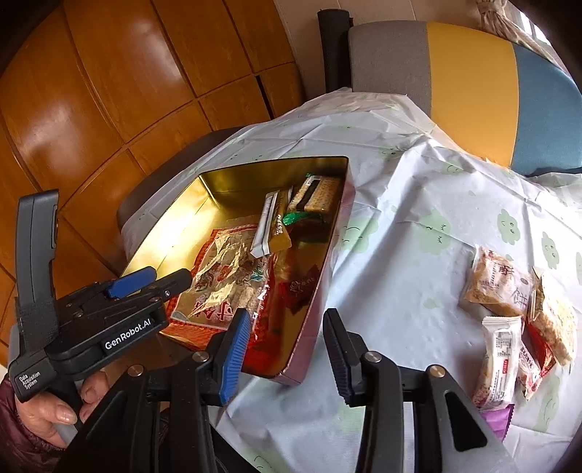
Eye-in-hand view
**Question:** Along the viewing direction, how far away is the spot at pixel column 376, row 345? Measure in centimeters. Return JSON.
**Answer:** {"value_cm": 16.9}

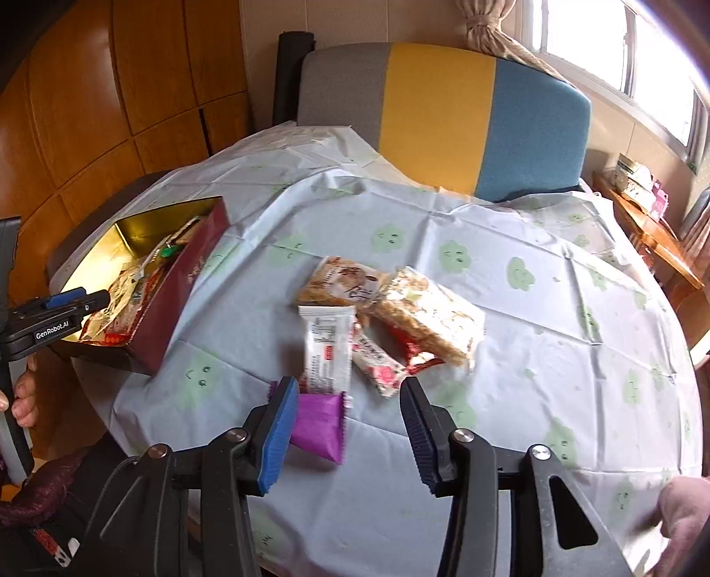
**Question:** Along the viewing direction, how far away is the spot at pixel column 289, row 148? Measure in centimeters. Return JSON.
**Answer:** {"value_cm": 57.7}

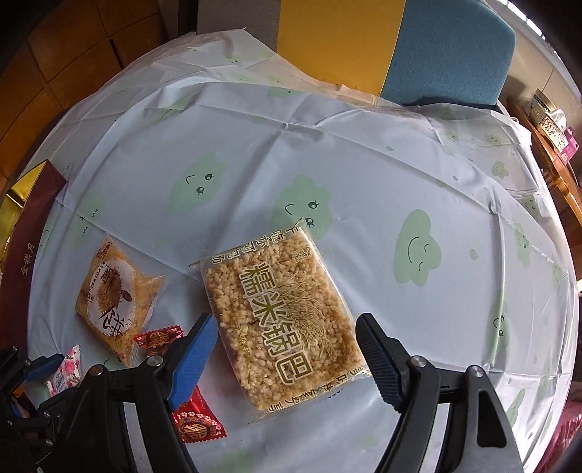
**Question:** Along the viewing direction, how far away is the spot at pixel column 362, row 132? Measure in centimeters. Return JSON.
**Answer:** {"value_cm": 19.7}

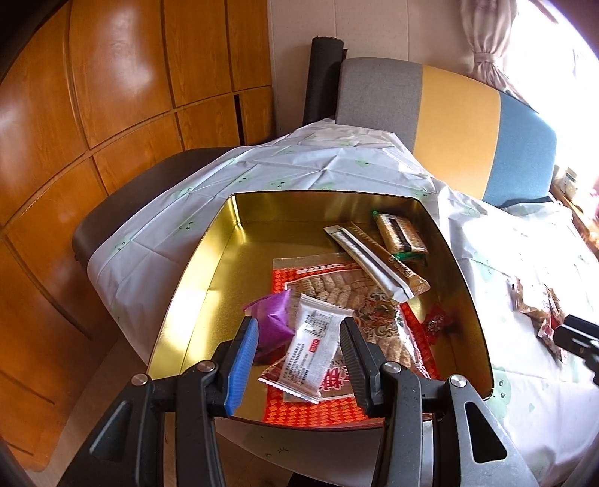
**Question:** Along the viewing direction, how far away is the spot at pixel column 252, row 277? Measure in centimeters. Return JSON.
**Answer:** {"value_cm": 27.1}

